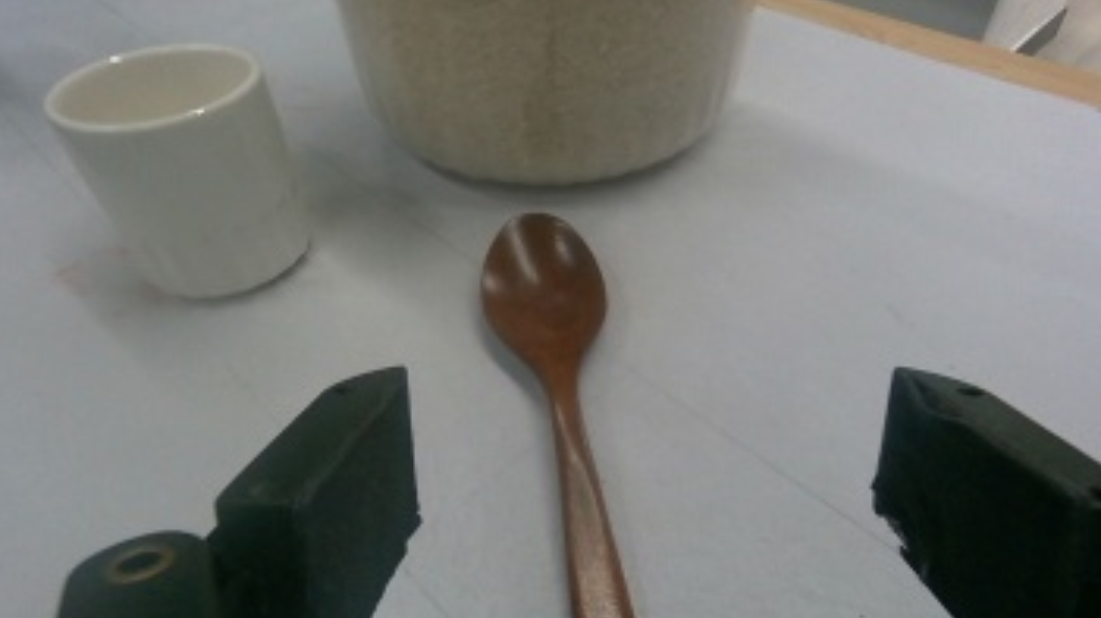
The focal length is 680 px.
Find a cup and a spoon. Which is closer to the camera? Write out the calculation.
Cup: pixel (174, 142), depth: about 20.0 cm
Spoon: pixel (544, 283), depth: about 22.3 cm
Comparison: 20.0 < 22.3
Answer: cup
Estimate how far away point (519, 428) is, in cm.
20.6
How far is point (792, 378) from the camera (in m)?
0.218
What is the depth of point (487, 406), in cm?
21.2
